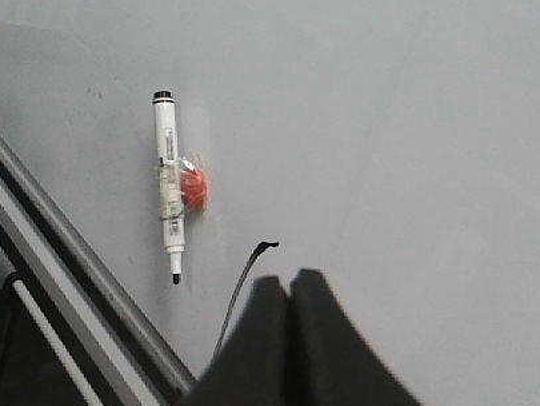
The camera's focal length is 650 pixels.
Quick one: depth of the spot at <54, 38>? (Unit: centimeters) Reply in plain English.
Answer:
The camera depth at the spot at <54, 38> is 61.2 centimeters.
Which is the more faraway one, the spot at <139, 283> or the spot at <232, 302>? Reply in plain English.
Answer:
When the spot at <139, 283> and the spot at <232, 302> are compared by camera distance, the farther is the spot at <139, 283>.
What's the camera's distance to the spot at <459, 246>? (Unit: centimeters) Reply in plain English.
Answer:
The spot at <459, 246> lies at roughly 32.9 centimeters from the camera.
